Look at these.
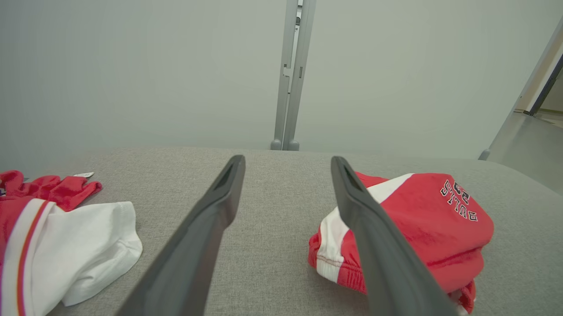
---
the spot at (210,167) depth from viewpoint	0.373 m
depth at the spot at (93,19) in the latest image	0.543 m
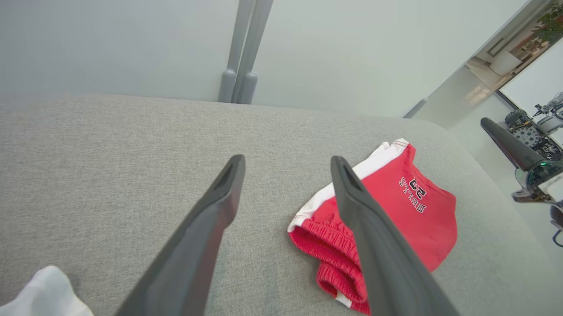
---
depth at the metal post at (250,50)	0.604 m
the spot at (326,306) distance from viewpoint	0.215 m
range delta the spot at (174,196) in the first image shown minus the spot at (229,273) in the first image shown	0.086 m
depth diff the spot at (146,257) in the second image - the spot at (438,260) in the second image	-0.102 m
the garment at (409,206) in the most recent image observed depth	0.330 m
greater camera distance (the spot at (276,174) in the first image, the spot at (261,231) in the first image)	the spot at (276,174) in the first image
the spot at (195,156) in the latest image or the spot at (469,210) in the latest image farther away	the spot at (469,210) in the latest image
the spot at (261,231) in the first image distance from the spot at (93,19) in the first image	0.715 m
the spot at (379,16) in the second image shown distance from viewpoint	0.632 m
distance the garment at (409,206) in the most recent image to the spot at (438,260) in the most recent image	0.079 m
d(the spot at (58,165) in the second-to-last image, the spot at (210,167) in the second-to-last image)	0.265 m
